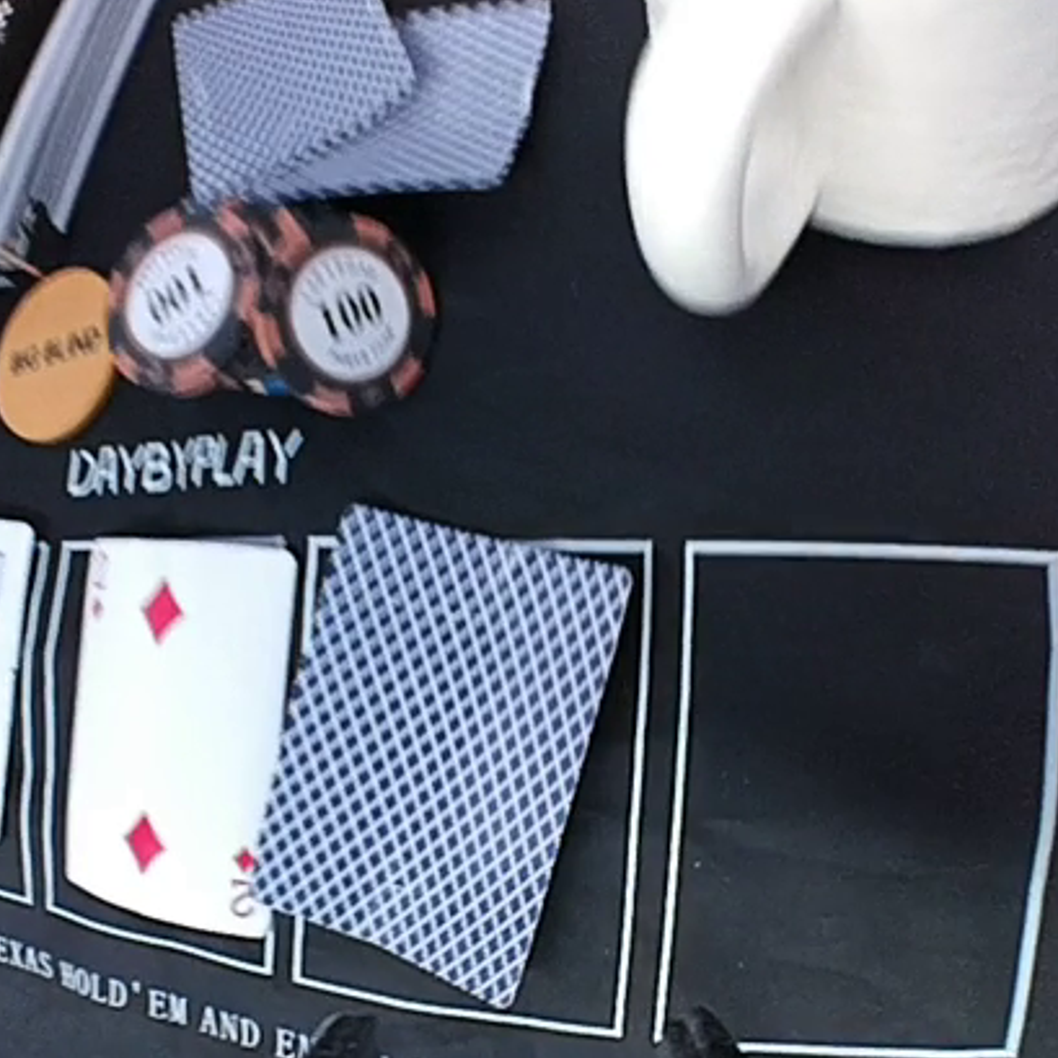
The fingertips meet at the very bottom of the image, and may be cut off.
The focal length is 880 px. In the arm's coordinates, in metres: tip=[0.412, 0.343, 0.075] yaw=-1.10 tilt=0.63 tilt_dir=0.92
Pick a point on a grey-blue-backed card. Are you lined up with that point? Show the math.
Grey-blue-backed card: pixel (459, 660)
Going straight down, the gripper lands at: (625, 918)
Gap right in the image ≈ -0.031 m
Gap up in the image ≈ 0.049 m
Image right, in the arm's axes = (cos(yaw), sin(yaw)) = (cos(-1.10), sin(-1.10)) = (0.454, -0.891)
Image up, in the arm's axes = (-sin(yaw), cos(yaw)) = (0.891, 0.454)
Move = gap right × image right + gap up × image up = -0.031 × (0.454, -0.891) + 0.049 × (0.891, 0.454) = (0.030, 0.050) m
Target = tip + move = (0.412, 0.343) + (0.030, 0.050) = (0.442, 0.393) m
Length of the move = √(0.030² + 0.050²) = 0.058 m
Lined up (within 0.02 m)? 0.058 ≥ 0.02, so no
